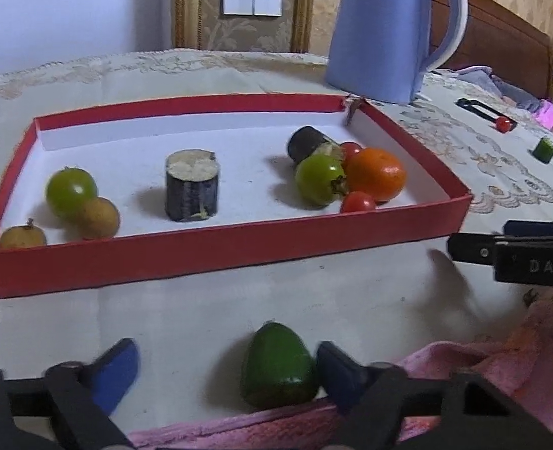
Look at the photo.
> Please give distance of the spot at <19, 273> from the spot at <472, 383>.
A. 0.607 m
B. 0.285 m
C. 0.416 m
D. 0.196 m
D
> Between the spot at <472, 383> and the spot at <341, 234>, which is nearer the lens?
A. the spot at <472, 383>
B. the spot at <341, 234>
A
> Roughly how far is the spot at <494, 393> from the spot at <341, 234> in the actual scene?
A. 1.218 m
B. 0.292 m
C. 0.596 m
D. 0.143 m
D
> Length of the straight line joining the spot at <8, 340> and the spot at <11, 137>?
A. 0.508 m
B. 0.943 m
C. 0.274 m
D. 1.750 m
C
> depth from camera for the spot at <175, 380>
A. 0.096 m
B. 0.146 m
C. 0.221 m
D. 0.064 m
B
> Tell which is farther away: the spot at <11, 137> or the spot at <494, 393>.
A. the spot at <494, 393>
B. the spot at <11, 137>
B
